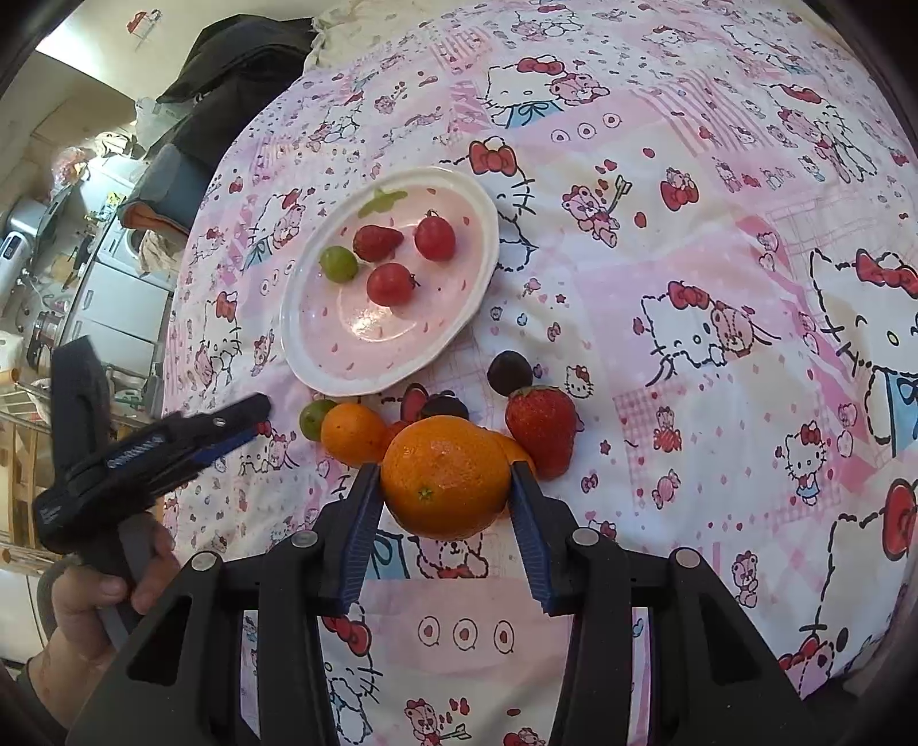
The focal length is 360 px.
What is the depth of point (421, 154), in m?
0.272
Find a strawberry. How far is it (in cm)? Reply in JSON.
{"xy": [540, 415], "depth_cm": 15.9}
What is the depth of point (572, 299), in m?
0.178
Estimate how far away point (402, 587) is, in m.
0.176
